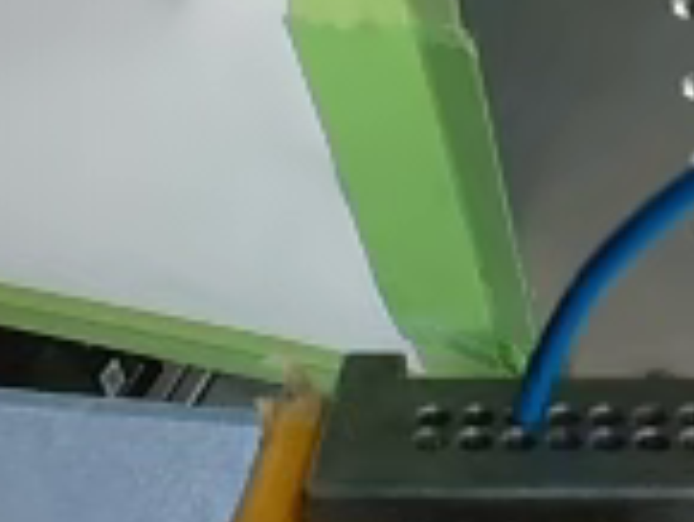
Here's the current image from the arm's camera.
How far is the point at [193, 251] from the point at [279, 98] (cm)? Straight-line distance, the point at [193, 251] to the point at [279, 98]: 8.5 cm.
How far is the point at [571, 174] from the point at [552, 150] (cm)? Straight-line distance, the point at [571, 174] to the point at [552, 150]: 0.7 cm.
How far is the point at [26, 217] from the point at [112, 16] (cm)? Straight-line distance, the point at [26, 217] to the point at [112, 16]: 10.8 cm.
